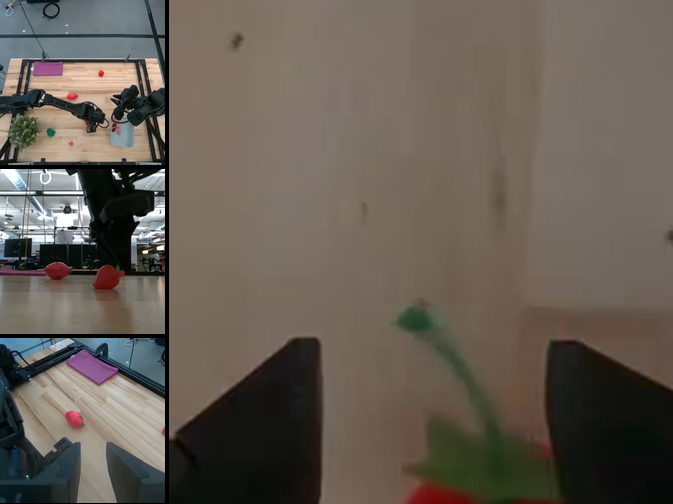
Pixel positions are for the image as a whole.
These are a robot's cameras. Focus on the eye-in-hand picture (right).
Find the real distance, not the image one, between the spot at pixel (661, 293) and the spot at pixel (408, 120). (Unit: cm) 5.6 cm
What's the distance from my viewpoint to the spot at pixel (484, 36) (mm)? 141 mm
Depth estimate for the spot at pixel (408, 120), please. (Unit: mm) 142 mm
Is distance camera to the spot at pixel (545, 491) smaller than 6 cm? No
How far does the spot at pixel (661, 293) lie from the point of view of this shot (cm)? 14.3 cm
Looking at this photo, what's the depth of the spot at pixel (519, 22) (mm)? 141 mm
